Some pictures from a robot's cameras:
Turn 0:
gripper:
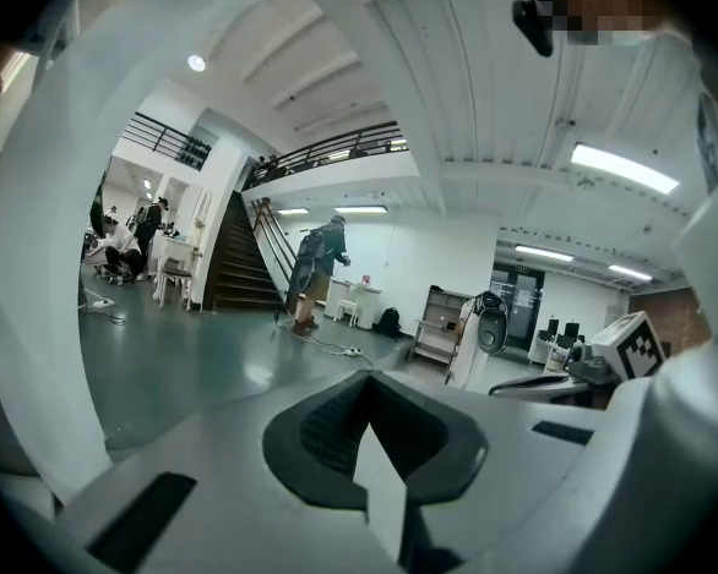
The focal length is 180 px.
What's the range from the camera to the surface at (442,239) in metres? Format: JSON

{"answer_m": 3.12}

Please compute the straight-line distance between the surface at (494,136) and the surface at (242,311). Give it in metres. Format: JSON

{"answer_m": 3.72}

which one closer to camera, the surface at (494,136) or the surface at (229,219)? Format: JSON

{"answer": "surface at (494,136)"}

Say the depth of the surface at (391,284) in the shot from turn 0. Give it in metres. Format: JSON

{"answer_m": 3.49}

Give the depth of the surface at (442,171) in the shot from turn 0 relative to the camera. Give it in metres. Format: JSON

{"answer_m": 2.00}

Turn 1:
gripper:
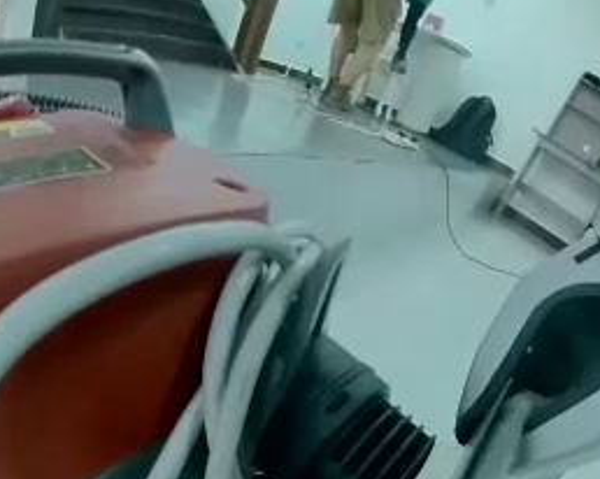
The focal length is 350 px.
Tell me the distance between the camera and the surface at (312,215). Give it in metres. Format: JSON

{"answer_m": 0.97}

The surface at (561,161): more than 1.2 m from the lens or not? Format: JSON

{"answer": true}

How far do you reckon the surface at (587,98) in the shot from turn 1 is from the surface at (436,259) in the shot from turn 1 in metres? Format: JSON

{"answer_m": 2.09}

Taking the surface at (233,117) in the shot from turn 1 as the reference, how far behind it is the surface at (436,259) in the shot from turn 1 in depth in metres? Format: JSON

{"answer_m": 0.29}

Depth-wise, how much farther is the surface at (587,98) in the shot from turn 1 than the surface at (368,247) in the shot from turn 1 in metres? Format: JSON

{"answer_m": 0.90}

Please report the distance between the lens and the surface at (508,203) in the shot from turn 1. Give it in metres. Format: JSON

{"answer_m": 2.62}

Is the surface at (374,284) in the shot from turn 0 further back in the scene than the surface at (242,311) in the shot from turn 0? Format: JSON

{"answer": true}

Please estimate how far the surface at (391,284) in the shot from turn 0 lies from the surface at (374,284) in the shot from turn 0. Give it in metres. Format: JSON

{"answer_m": 0.36}

